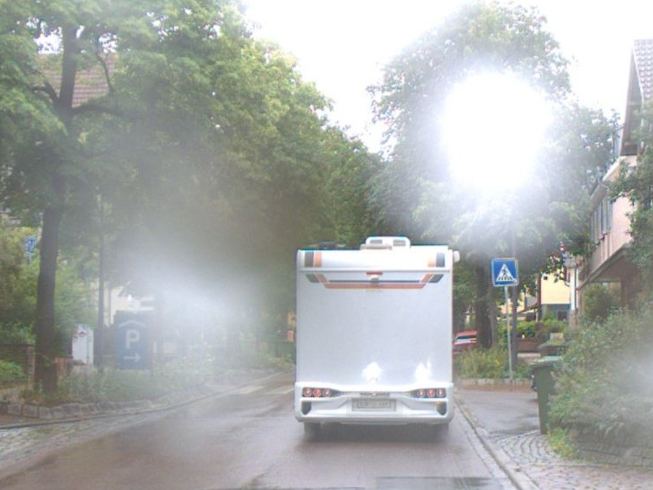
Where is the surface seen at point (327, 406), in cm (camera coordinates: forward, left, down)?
(1933, -2, 211)

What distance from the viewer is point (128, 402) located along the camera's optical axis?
27.7m

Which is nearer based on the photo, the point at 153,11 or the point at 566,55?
the point at 153,11

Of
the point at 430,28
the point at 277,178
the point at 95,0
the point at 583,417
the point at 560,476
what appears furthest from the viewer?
the point at 277,178

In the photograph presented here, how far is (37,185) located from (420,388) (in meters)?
8.96

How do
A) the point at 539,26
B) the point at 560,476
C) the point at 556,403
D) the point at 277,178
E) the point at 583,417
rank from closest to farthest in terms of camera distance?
the point at 560,476, the point at 583,417, the point at 556,403, the point at 539,26, the point at 277,178

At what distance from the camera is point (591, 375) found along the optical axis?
18880mm

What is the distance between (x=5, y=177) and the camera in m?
27.5

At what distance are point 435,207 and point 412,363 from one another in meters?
24.4

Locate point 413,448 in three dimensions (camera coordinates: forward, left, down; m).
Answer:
(18.99, -1.17, 2.62)

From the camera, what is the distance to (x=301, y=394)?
19.4m

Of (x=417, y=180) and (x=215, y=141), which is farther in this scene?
(x=417, y=180)

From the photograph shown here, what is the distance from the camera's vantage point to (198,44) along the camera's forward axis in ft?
82.4

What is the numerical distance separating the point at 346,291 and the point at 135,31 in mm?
7136

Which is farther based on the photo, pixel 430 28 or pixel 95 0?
pixel 430 28

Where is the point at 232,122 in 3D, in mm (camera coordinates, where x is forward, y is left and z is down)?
(27164, 1769, -2230)

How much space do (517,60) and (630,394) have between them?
30.7 m

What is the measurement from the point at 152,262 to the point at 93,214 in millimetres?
5330

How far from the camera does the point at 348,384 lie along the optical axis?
763 inches

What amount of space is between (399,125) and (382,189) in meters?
2.40

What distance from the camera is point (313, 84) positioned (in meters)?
53.5

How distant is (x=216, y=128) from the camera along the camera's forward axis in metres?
29.1

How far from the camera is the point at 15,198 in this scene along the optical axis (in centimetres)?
2767
